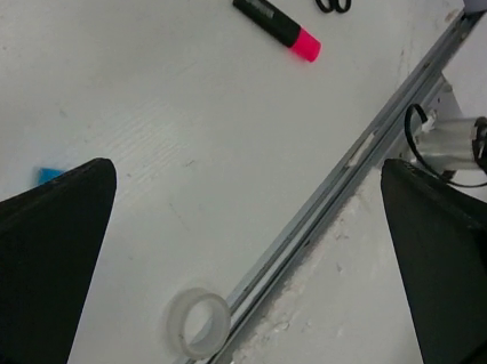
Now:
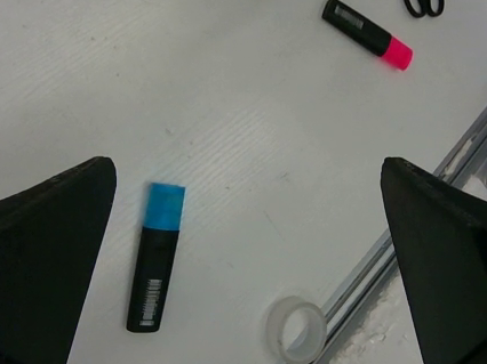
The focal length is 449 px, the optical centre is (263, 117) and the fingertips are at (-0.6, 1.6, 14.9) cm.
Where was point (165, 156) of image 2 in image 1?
[58, 140]
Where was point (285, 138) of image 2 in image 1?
[192, 125]
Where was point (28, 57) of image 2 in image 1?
out of view
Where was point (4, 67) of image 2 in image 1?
out of view
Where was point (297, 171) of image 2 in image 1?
[204, 159]
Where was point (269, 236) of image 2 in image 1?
[172, 226]
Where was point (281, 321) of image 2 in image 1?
[183, 314]
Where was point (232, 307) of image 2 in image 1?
[130, 302]
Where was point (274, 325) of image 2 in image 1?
[176, 319]
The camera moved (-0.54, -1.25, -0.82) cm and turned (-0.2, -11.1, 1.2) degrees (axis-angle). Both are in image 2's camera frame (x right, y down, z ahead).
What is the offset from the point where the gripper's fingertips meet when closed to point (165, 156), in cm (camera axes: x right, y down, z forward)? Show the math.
Match in image 1: (58, 140)
Lens distortion: small
Corrected for the turn = (58, 140) rotated by (0.2, 11.1, -1.2) degrees = (156, 140)
Disparity in y = 140 - 156 = -16 px
Pixels from centre = 140 - 117 = 23 px
Depth = (focal length * move down - pixels from centre * move ahead) / disparity = (449 * (-1.25) - 23 * (-0.82)) / (-16) = (-561.25 - (-18.86)) / (-16) = -542.39 / (-16) = 33.9 cm
Right of the camera = (x - centre x) * depth / focal length = (165 - 263) * 33.9 / 449 = -7.4 cm
Down from the camera = (y - centre y) * depth / focal length = (156 - 117) * 33.9 / 449 = 2.9 cm
From the fingertips = (right, down, depth) - fingertips = (-7.4, 2.9, 33.9) - (-0.6, 1.6, 14.9) = (-6.8, 1.3, 19.0) cm
Between the fingers? no
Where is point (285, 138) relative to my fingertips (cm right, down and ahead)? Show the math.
Match in image 1: (192, 125)
Lens distortion: small
Corrected for the turn = (192, 125) rotated by (0.2, 11.1, -1.2) degrees = (280, 124)
Disparity in y = 124 - 138 = -14 px
Pixels from centre = 124 - 117 = 7 px
Depth = (focal length * move down - pixels from centre * move ahead) / disparity = (449 * (-1.25) - 7 * (-0.82)) / (-14) = (-561.25 - (-5.74)) / (-14) = -555.51 / (-14) = 39.7 cm
Right of the camera = (x - centre x) * depth / focal length = (285 - 263) * 39.7 / 449 = 1.9 cm
Down from the camera = (y - centre y) * depth / focal length = (138 - 117) * 39.7 / 449 = 1.9 cm
From the fingertips = (right, down, depth) - fingertips = (1.9, 1.9, 39.7) - (-0.6, 1.6, 14.9) = (2.5, 0.3, 24.8) cm
Between the fingers? no
